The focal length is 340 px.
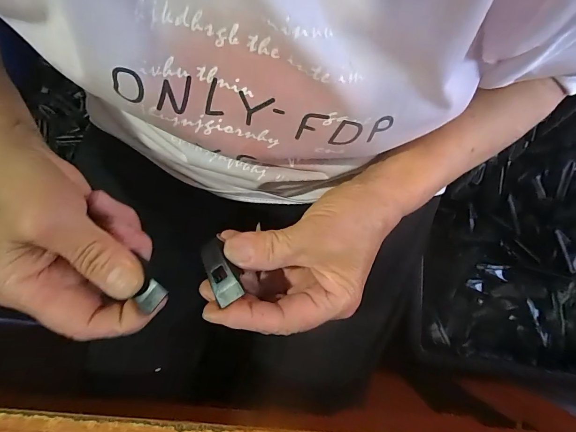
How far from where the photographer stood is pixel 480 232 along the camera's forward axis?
52.1 cm

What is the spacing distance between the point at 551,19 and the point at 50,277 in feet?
0.951

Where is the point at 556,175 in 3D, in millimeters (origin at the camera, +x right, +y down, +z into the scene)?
(405, -61, 507)

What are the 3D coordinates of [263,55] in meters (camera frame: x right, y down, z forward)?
(-0.013, -0.086, 0.179)

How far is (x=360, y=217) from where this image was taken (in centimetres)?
21.1

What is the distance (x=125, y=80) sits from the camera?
191 mm

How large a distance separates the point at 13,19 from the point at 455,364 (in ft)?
1.968

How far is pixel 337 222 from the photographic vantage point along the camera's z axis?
20.7 cm

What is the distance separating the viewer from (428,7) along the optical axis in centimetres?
14.9

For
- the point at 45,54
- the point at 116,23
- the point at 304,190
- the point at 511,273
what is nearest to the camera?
the point at 116,23

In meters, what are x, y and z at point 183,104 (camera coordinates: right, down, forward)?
(-0.065, -0.070, 0.208)

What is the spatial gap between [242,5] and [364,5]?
0.188 feet

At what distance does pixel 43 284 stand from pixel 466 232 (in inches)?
21.25

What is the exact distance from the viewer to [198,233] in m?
0.384

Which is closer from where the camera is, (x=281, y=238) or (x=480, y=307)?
(x=281, y=238)

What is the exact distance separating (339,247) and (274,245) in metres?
0.039

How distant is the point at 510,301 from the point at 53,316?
56.1 cm

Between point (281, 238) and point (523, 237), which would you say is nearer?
point (281, 238)

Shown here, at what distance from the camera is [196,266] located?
37.4 cm

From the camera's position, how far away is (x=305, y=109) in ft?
0.649

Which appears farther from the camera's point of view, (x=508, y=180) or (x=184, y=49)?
(x=508, y=180)

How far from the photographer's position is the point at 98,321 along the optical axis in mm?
182

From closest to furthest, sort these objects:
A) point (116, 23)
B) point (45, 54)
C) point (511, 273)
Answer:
point (116, 23) < point (45, 54) < point (511, 273)
